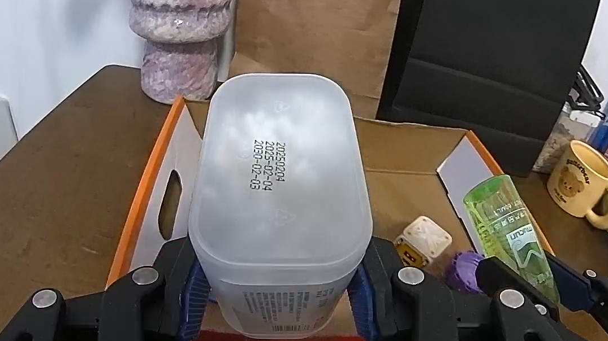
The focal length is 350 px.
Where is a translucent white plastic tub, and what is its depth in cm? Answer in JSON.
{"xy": [277, 179], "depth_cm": 7.6}
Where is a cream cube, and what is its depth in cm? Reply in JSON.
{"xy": [424, 241], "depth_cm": 25.9}
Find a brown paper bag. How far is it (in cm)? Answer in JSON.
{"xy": [319, 4], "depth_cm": 39.5}
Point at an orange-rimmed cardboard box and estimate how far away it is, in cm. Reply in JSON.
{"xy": [410, 168], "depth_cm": 38.5}
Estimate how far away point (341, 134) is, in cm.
8.5
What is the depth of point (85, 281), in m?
0.217
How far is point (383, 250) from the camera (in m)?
0.090
